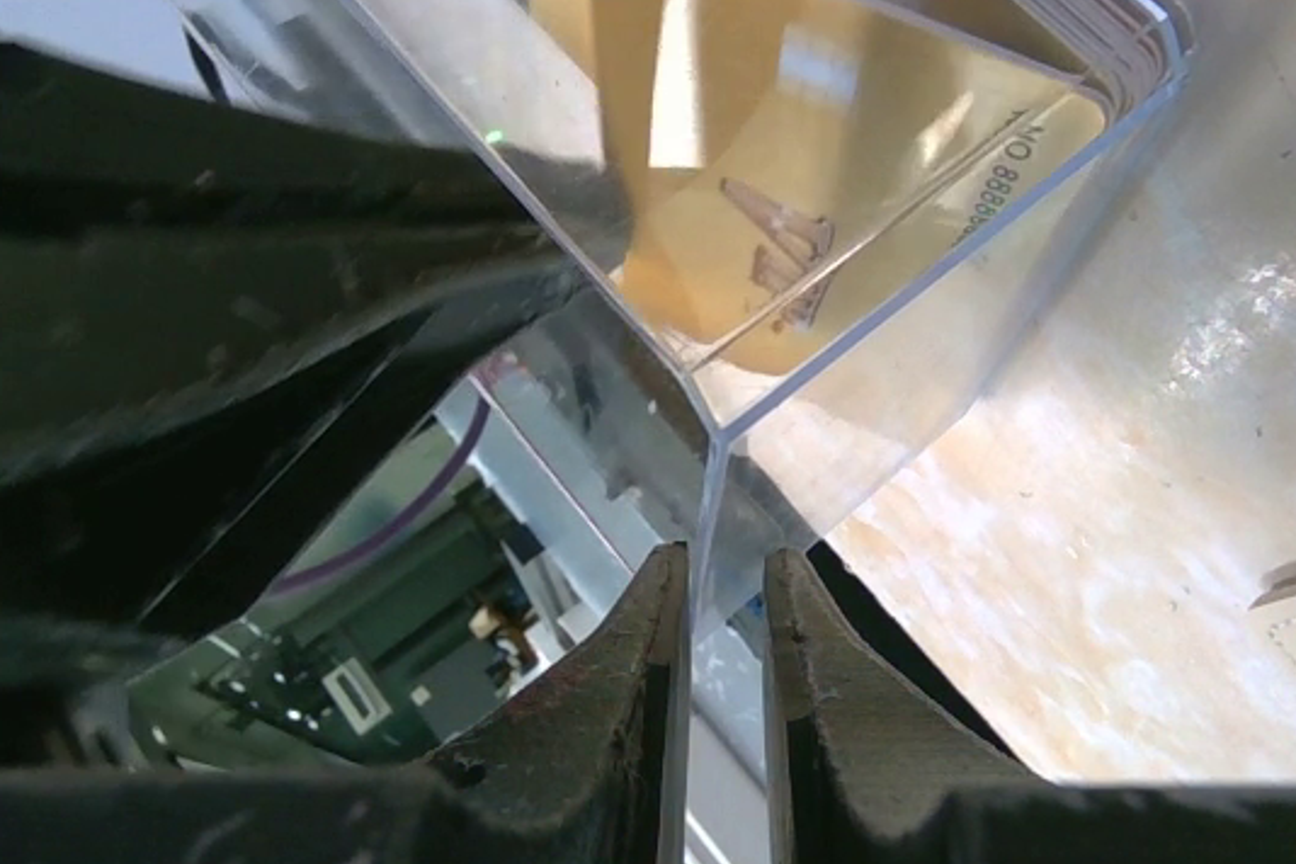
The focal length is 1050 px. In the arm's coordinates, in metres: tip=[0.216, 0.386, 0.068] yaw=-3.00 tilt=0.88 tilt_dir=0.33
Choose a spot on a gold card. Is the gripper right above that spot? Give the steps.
Gold card: at (826, 132)
Spot straight below the gripper: (956, 392)
Gap right in the picture ≈ -0.022 m
Gap up in the picture ≈ 0.044 m
Picture right, in the arm's axes = (cos(yaw), sin(yaw)) = (cos(-3.00), sin(-3.00)) = (-0.990, -0.141)
Picture up, in the arm's axes = (-sin(yaw), cos(yaw)) = (0.141, -0.990)
Move = gap right × picture right + gap up × picture up = -0.022 × (-0.990, -0.141) + 0.044 × (0.141, -0.990) = (0.028, -0.040) m
Target = tip + move = (0.216, 0.386) + (0.028, -0.040) = (0.244, 0.346) m
Distance to move = √(0.028² + (-0.040)²) = 0.049 m
Lined up (within 0.02 m)? 0.049 ≥ 0.02, so no
